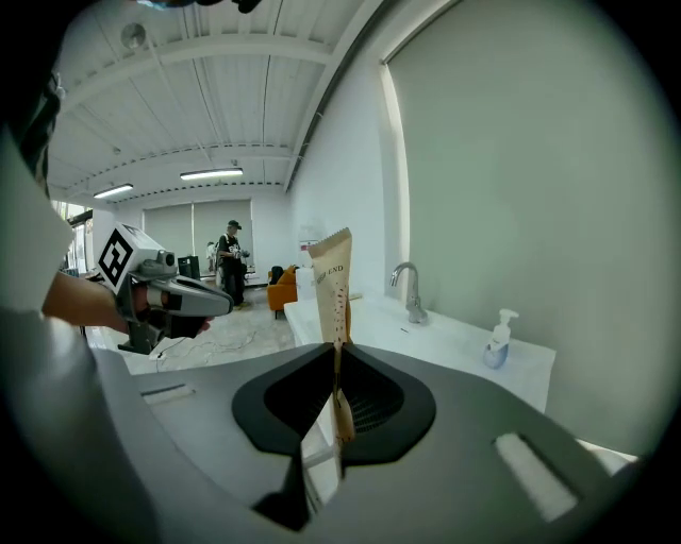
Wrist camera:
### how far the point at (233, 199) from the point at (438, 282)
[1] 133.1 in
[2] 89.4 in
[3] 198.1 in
[3] 198.1 in

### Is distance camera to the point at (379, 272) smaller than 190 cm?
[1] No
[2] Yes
[2] Yes

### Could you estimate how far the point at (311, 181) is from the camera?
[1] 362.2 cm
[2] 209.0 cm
[2] 209.0 cm

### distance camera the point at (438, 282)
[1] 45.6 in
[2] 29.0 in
[2] 29.0 in

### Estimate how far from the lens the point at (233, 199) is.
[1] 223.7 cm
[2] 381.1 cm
[2] 381.1 cm

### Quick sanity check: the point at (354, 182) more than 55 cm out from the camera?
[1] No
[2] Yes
[2] Yes

